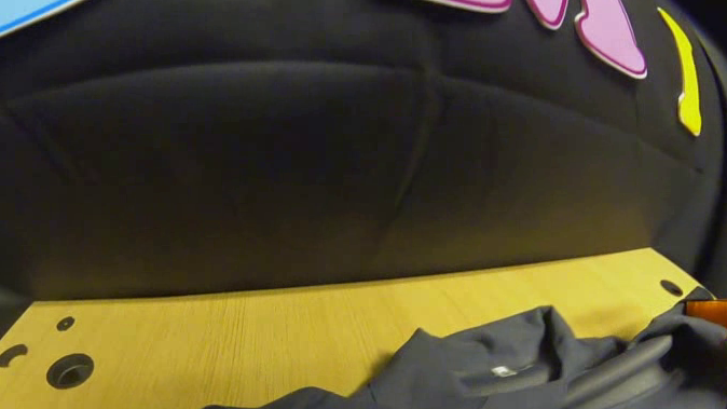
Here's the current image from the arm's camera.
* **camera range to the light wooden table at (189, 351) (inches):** 10
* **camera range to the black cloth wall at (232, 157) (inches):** 10
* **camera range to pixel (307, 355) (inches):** 10
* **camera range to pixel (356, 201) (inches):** 12
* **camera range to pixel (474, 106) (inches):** 11
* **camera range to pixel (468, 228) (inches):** 14
